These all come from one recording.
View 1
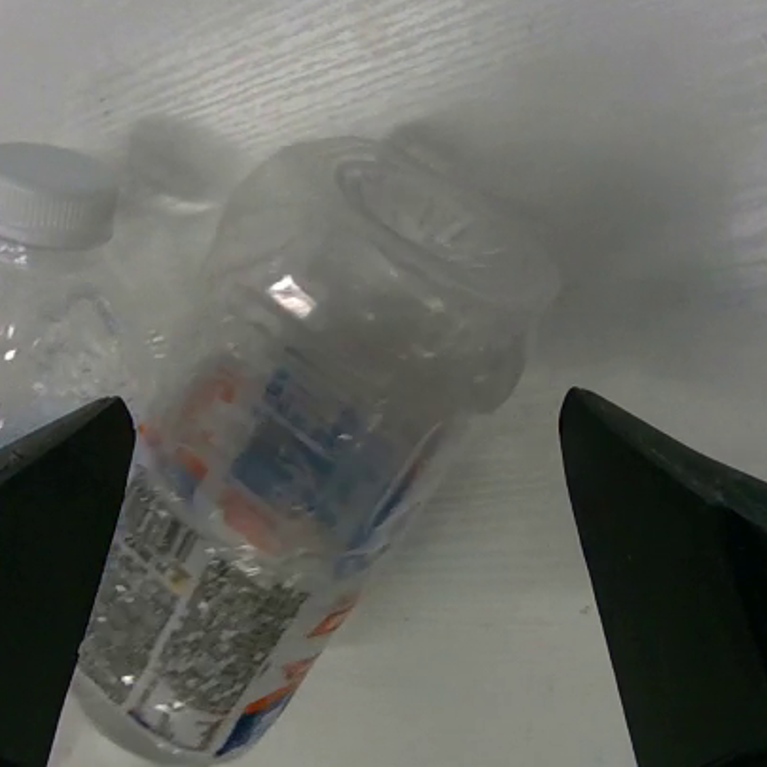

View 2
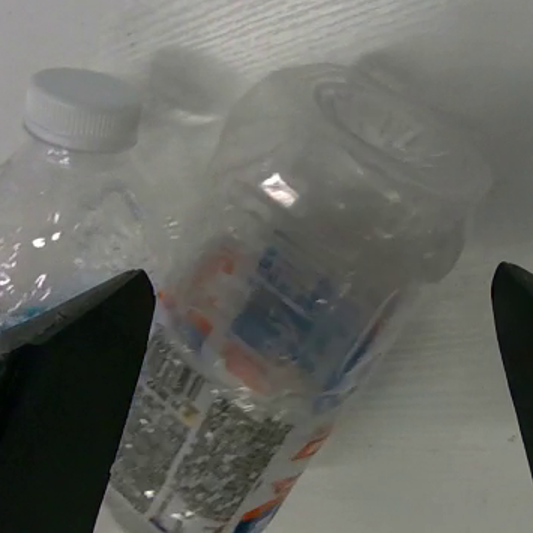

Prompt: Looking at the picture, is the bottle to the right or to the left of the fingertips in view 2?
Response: left

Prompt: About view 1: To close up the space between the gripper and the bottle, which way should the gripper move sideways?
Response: left

